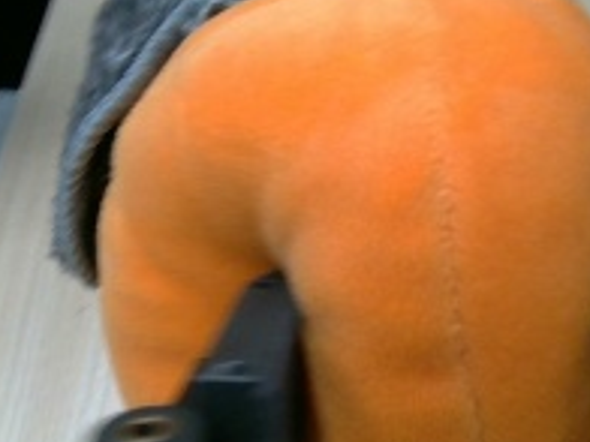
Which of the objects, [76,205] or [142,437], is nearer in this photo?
[142,437]

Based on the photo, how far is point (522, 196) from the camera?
0.241 feet

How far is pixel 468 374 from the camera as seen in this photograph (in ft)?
0.241

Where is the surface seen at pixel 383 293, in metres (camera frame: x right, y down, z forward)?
(0.010, 0.008, 0.075)

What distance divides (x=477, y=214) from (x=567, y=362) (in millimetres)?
21

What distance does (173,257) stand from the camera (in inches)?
3.71

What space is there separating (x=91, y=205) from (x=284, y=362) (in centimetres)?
8.2

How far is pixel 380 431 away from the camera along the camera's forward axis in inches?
2.99

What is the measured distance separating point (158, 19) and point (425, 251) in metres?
0.085

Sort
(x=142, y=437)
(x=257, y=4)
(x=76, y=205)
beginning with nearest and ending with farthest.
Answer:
(x=142, y=437), (x=257, y=4), (x=76, y=205)

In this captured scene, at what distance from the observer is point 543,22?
0.080 meters

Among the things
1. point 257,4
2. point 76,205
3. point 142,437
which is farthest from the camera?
point 76,205

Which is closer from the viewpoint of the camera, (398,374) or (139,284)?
(398,374)

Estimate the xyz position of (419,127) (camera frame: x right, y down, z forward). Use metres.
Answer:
(0.014, -0.011, 0.075)

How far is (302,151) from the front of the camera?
0.079 meters

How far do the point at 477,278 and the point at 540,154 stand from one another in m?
0.016

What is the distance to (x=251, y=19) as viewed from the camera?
8.6 centimetres

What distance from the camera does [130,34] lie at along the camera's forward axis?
0.143m

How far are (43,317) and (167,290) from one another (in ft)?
0.508

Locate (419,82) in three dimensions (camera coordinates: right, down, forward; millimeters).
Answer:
(15, -16, 76)

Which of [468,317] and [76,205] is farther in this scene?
[76,205]

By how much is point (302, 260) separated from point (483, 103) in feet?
0.093

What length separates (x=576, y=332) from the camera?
0.247 feet
